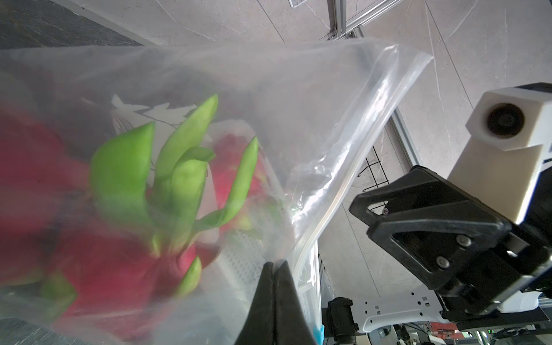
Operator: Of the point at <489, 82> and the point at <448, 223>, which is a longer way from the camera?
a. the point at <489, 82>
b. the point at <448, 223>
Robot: a.
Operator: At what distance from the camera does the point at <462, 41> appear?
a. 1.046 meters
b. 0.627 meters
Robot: b.
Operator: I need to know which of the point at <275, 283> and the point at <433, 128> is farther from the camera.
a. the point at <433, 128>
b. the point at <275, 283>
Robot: a.
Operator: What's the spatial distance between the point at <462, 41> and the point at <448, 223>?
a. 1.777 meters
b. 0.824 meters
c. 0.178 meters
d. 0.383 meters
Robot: b.
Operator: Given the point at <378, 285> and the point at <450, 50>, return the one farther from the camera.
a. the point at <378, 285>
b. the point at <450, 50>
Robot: a.
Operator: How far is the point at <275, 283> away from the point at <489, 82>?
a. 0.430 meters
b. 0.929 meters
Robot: b.
